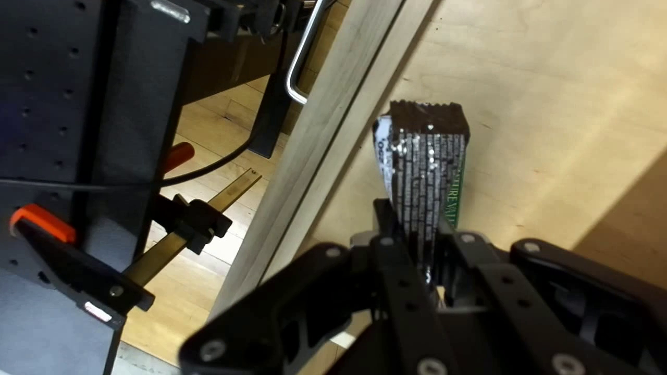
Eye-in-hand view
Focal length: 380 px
Let me know the depth of the point at <344, 141>. Tell me briefly.
Estimated at 21.6 centimetres.
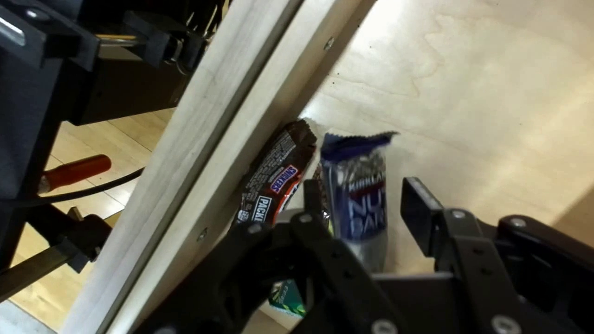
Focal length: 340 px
Let me know the depth of the green wrapper located at <288, 296>. Tell me briefly.
Estimated at 27.5 centimetres.
